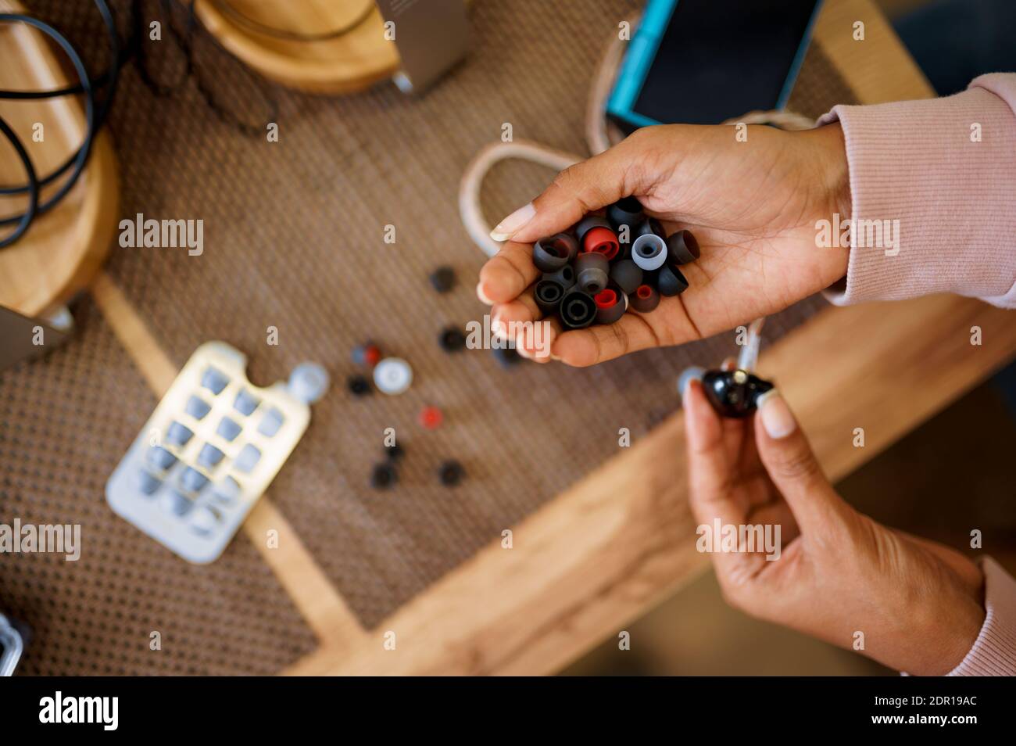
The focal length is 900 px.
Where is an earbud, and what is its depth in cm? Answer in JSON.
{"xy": [734, 392], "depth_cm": 28.6}
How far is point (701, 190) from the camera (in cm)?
27.7
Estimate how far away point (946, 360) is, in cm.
31.6
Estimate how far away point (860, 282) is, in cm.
27.0
